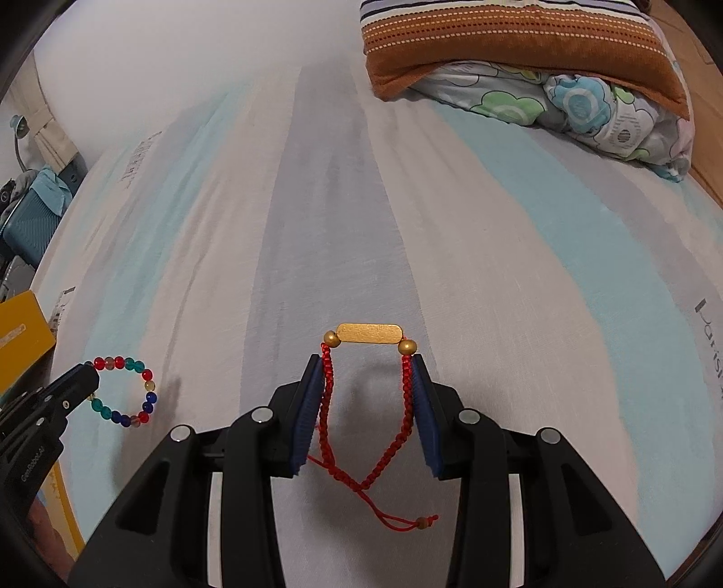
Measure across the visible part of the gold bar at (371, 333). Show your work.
Real size ≈ 3.0 cm
Endpoints: (335, 333), (403, 334)
Size in the image = sqrt((403 - 335)^2 + (334 - 333)^2) = 68 px
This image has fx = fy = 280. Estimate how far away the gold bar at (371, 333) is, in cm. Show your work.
Distance from the camera = focal length * real size / size in the image = 280 * 3.0 / 68 = 12.4 cm
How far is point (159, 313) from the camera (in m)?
0.247
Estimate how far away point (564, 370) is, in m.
0.168
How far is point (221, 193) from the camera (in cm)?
35.7
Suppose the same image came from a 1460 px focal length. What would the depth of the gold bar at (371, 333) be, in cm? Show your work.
Distance from the camera = focal length * real size / size in the image = 1460 * 3.0 / 68 = 64.4 cm
